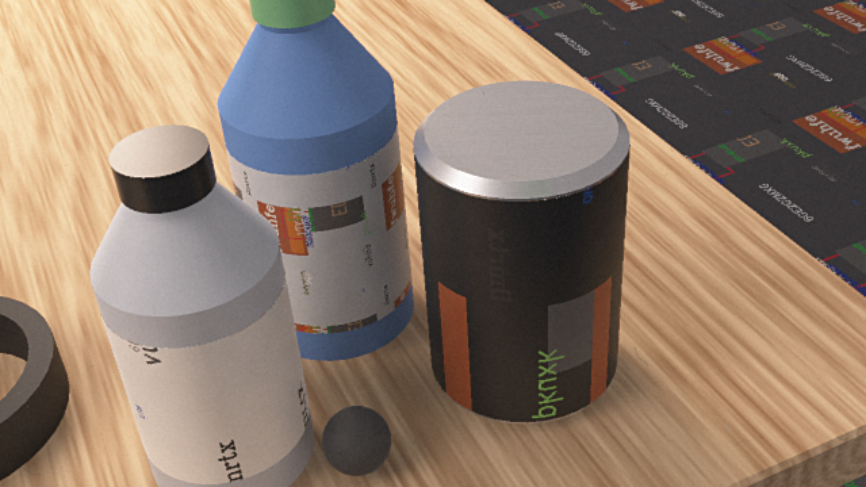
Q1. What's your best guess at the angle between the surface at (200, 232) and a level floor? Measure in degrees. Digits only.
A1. 56

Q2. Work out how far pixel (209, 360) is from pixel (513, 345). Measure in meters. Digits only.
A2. 0.106

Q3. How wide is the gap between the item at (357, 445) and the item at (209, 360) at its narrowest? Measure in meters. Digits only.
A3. 0.007

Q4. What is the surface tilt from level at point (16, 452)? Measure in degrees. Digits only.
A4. 90

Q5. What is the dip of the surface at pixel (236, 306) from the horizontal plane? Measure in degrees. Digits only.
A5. 89

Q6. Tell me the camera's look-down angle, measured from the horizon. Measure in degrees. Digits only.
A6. 37

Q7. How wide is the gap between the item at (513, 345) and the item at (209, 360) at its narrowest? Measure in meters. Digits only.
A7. 0.051

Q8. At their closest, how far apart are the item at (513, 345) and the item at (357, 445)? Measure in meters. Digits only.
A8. 0.031

